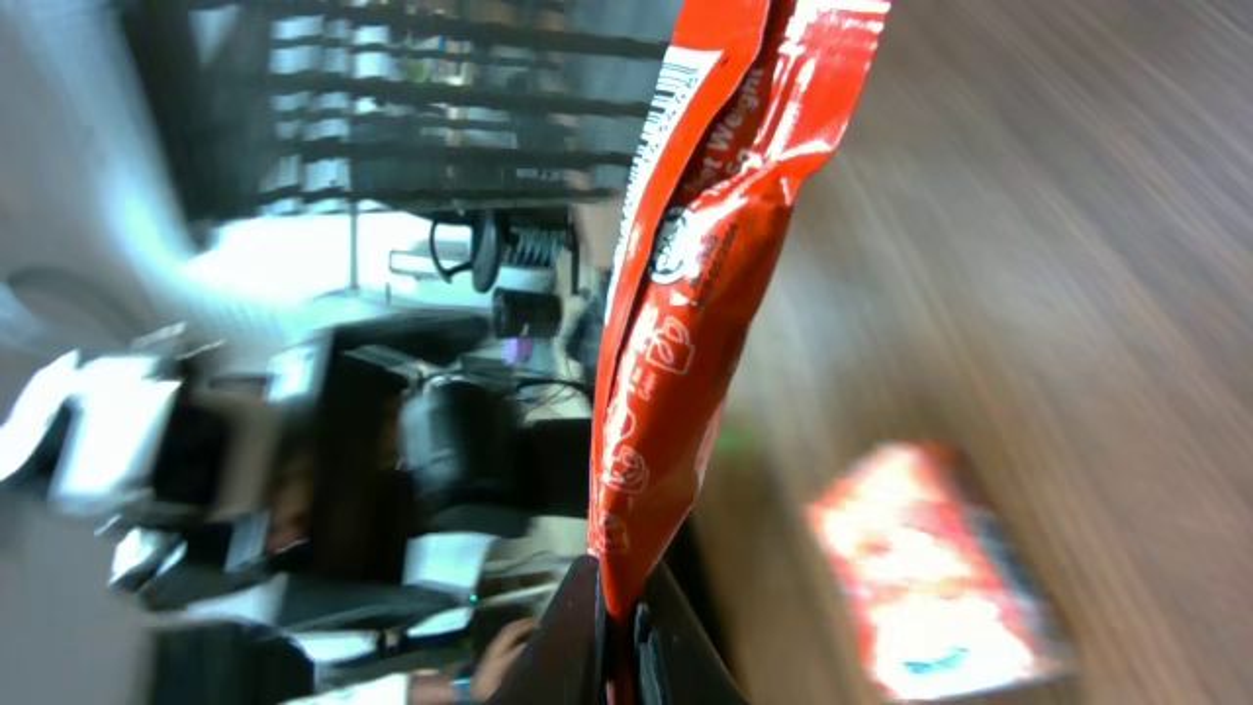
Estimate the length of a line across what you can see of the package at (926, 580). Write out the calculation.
Real size: about 5.6 cm
Endpoints: (854, 612), (1006, 545)
Size in the image = sqrt((1006 - 854)^2 + (612 - 545)^2) = 166 px
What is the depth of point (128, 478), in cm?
21.0
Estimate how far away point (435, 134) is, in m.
0.311
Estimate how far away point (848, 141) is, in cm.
27.0
